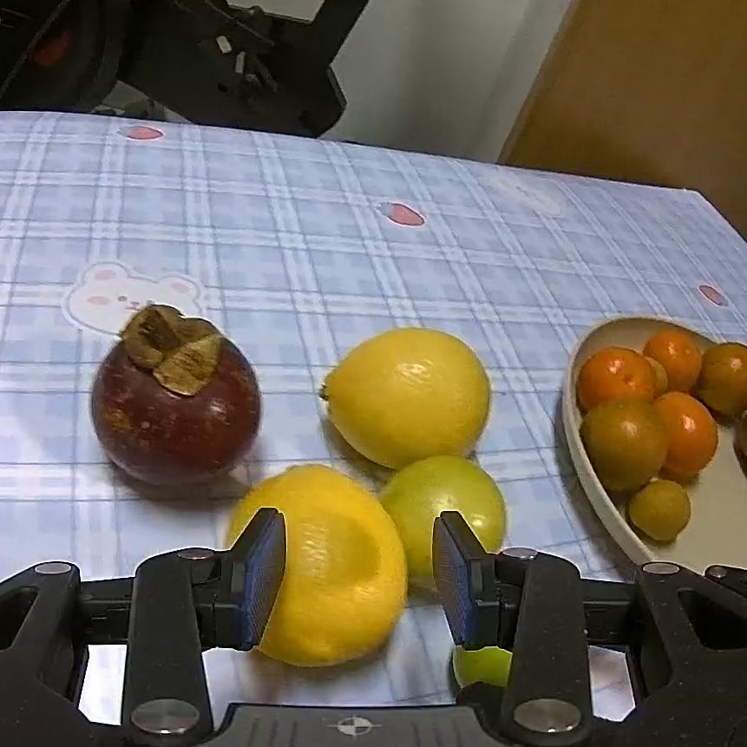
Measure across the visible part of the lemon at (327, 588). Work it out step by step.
True span ≈ 6.2 cm
Edge pixels: (293, 466), (348, 663)
Span in pixels = √((348 − 293)² + (663 − 466)²) = 205 px
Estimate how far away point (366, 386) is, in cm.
23.5
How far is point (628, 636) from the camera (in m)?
0.090
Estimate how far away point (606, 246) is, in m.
0.457
